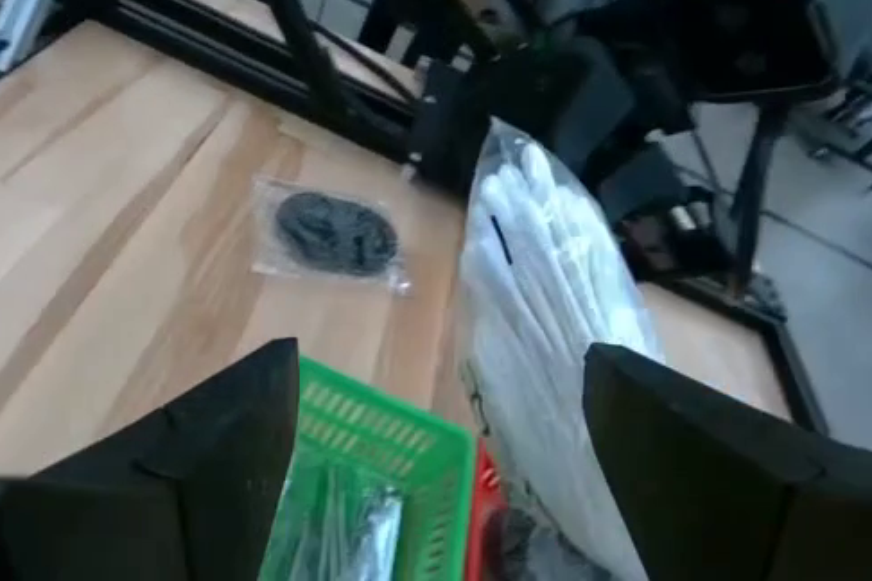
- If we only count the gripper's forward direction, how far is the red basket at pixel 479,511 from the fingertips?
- roughly 13.2 cm
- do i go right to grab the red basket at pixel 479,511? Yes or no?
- yes
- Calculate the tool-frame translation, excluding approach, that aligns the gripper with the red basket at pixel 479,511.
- right 3.7 cm, down 16.3 cm
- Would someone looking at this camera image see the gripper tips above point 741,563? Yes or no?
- yes
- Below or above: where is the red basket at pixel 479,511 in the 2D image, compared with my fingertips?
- below
